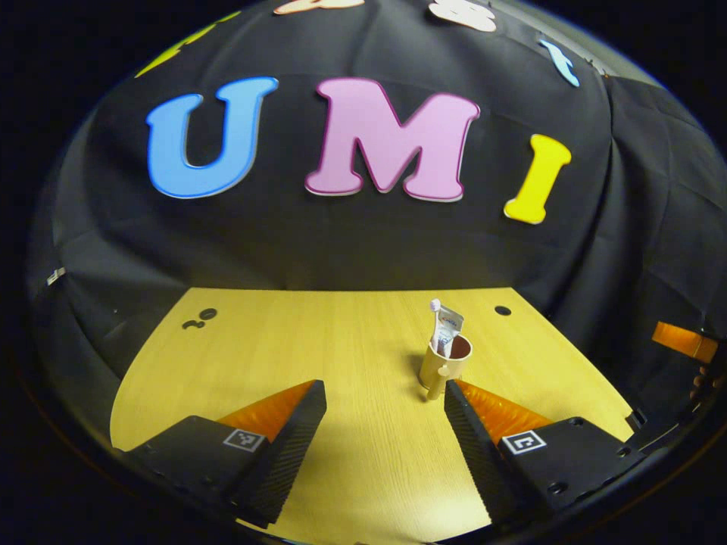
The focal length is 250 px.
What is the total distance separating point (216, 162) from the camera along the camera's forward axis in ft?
1.29

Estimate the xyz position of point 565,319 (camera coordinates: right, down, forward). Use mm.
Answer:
(804, 211, 708)

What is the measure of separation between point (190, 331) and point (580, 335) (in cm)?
137.2

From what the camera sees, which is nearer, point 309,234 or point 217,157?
point 217,157

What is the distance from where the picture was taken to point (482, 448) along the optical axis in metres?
0.06

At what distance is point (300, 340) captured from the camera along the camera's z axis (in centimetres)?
58.2

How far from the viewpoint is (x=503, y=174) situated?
0.48 m

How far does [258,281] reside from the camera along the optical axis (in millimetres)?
630

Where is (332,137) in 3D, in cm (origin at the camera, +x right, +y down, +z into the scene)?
(-7.0, -30.4, 41.1)

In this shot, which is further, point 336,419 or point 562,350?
point 562,350

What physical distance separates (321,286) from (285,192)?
0.30 m

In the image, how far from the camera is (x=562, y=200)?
0.51 metres

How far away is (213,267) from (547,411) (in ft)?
3.09

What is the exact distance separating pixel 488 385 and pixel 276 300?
0.66 meters

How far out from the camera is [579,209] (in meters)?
0.52

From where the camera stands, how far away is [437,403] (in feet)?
1.38

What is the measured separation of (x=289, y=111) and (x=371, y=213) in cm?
31.5

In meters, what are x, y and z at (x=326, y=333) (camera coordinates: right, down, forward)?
(-0.099, 0.180, 0.613)

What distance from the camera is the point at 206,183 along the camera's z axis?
1.379ft

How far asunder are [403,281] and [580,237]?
0.67m
